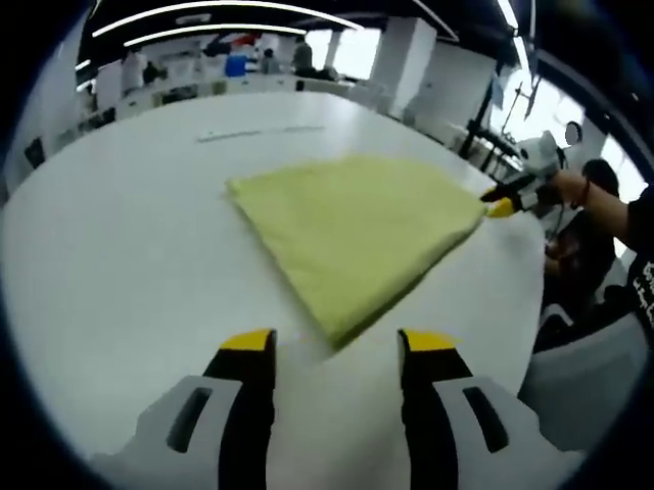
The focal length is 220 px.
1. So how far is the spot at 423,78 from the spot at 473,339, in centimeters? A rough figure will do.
~493 cm.
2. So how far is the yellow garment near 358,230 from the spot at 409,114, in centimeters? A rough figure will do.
~368 cm.
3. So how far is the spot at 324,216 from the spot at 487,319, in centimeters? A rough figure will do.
~20 cm.
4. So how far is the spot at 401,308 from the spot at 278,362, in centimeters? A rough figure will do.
~10 cm.
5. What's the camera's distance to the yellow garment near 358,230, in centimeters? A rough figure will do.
~22 cm.
